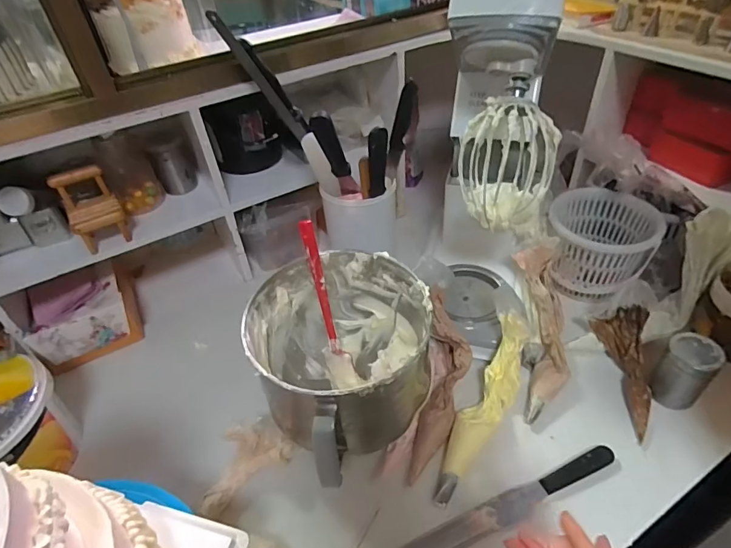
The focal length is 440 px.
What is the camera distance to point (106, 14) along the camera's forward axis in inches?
24.27

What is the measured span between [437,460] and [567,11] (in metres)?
0.81

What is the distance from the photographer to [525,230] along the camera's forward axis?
63.2 cm

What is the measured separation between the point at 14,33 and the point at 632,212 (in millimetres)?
1062

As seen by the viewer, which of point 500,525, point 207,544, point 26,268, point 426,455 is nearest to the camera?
point 207,544

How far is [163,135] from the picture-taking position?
0.77 m

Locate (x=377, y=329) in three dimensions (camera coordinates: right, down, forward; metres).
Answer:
(0.019, 0.087, 0.692)

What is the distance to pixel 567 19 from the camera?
811mm

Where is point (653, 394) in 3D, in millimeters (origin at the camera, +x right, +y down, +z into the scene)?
(421, 176, 651)

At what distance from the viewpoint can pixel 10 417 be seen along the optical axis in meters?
0.54

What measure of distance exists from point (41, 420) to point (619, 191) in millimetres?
957

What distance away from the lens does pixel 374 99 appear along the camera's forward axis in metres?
0.89

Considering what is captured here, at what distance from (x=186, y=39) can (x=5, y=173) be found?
1.150 ft

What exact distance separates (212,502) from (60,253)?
0.50 meters

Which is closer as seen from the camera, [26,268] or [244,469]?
[244,469]

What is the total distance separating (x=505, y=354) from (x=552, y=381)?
0.273 feet

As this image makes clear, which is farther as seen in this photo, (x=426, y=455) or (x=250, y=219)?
(x=250, y=219)

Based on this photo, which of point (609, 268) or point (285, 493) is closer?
point (285, 493)

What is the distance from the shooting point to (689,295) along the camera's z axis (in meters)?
0.70

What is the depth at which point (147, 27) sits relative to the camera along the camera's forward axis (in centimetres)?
67.0

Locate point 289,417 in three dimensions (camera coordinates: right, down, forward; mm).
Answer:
(-94, 179, 551)

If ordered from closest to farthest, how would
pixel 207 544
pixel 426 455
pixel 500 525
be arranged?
1. pixel 207 544
2. pixel 500 525
3. pixel 426 455

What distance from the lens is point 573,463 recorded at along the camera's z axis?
592 millimetres
